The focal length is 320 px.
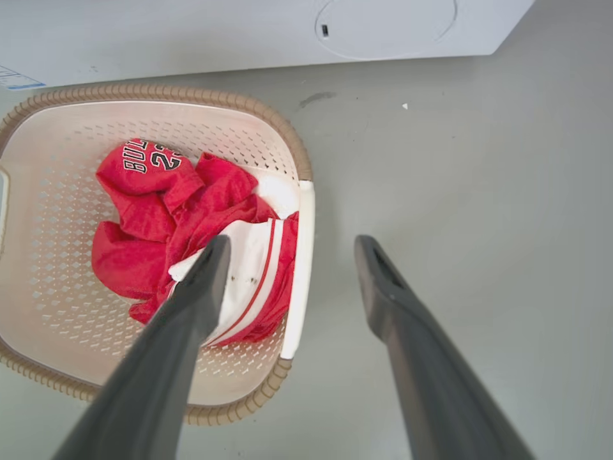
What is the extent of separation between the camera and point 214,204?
340 millimetres

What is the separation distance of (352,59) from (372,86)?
4.1 cm

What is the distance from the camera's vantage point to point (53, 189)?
12.69 inches

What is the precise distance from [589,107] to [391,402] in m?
0.380

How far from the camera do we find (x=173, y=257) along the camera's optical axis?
325mm

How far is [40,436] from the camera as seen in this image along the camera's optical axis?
0.400 metres

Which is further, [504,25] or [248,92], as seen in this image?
[248,92]

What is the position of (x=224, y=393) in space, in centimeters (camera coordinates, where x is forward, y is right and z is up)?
(23.9, -6.4, -12.6)

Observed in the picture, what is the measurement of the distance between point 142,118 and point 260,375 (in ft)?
0.849

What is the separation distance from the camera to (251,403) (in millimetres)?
217

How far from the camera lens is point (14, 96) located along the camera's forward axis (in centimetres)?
45.3

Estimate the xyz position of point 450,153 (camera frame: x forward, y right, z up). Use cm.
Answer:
(35.7, 15.8, 8.5)

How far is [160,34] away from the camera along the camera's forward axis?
0.296 meters

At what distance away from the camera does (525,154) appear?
0.345 metres

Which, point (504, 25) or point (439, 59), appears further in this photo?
point (439, 59)

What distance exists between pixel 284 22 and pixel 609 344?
1.488ft

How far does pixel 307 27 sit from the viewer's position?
0.954 ft

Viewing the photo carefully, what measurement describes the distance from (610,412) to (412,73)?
417 millimetres

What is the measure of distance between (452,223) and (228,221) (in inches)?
9.54

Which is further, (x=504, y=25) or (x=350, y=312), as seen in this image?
(x=350, y=312)

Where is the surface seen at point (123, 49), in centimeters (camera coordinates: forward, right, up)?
(31.9, -19.6, 19.4)
